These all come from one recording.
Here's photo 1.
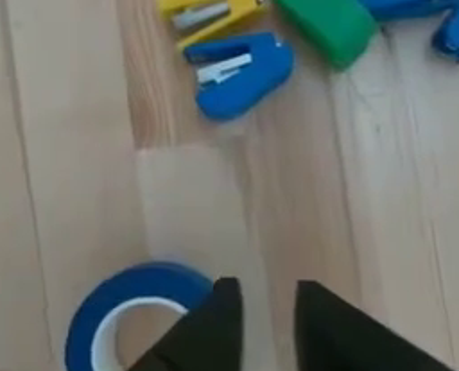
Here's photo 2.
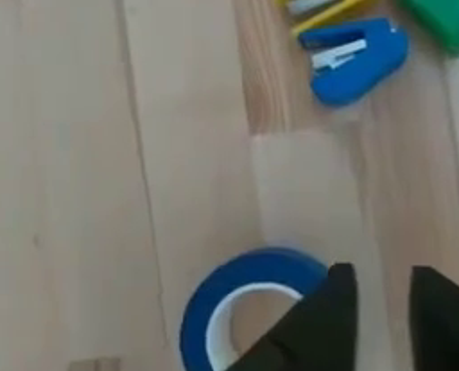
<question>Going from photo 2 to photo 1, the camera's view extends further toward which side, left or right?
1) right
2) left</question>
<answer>1</answer>
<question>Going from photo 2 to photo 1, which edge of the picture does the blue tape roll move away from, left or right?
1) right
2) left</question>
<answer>1</answer>
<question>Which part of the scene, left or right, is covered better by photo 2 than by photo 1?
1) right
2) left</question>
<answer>2</answer>
